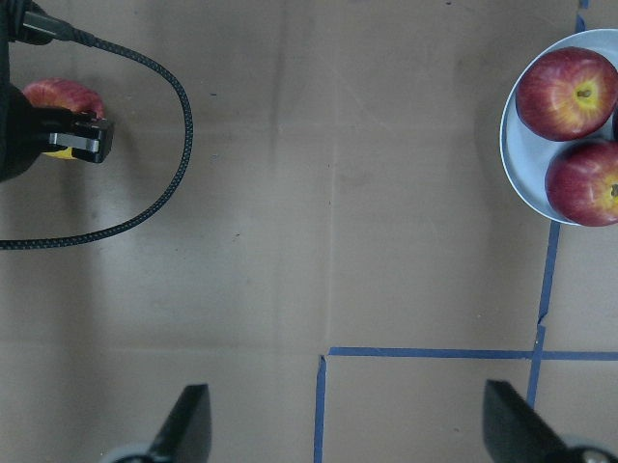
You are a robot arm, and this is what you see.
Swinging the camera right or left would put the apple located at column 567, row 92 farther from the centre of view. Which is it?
left
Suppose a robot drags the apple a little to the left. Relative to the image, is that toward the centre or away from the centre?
toward the centre
